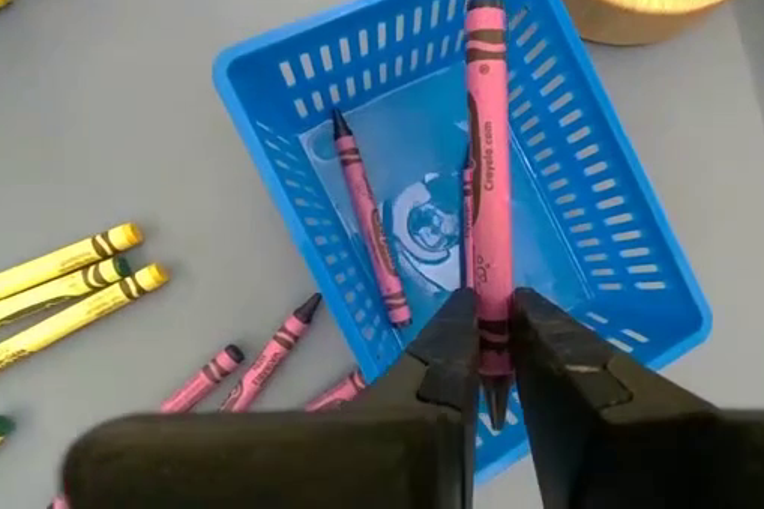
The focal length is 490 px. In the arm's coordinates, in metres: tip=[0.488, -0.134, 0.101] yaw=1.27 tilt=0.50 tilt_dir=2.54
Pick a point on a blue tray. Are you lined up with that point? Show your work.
Blue tray: at (614, 254)
Going straight down, the gripper lands at: (433, 307)
Error right in the image ≈ 0.070 m
Error up in the image ≈ 0.022 m
Image right, in the arm's axes = (cos(yaw), sin(yaw)) = (cos(1.27), sin(1.27)) = (0.296, 0.955)
Image up, in the arm's axes = (-sin(yaw), cos(yaw)) = (-0.955, 0.296)
Move = error right × image right + error up × image up = 0.070 × (0.296, 0.955) + 0.022 × (-0.955, 0.296) = (0.000, 0.073) m
New position = tip + move = (0.488, -0.134) + (0.000, 0.073) = (0.488, -0.061) m
Distance to move = √(0.000² + 0.073²) = 0.073 m
Lined up (within 0.02 m)? 0.073 ≥ 0.02, so no
